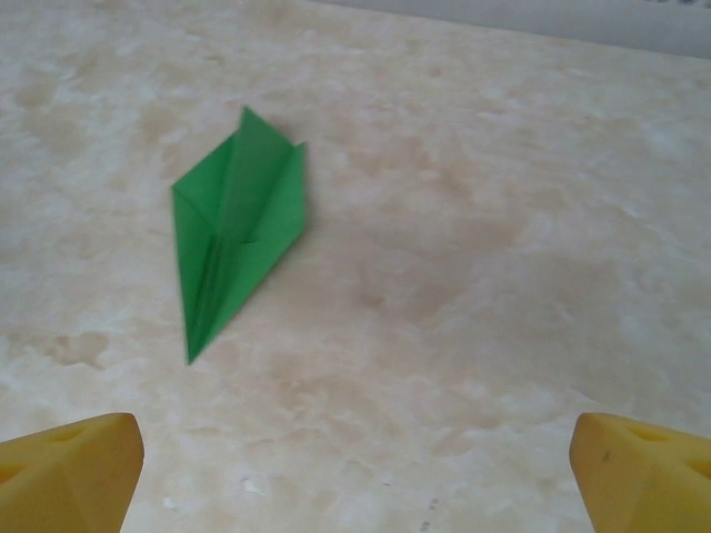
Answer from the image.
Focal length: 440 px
Operator: Am I to the right of the bright green paper plane located at [238, 204], meaning I should slide left? Return JSON.
Robot: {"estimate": true}
Operator: If we only count the gripper's forward direction, how far is the bright green paper plane located at [238, 204] from the fingertips (centimeters)? Return JSON.
Robot: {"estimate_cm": 25.8}
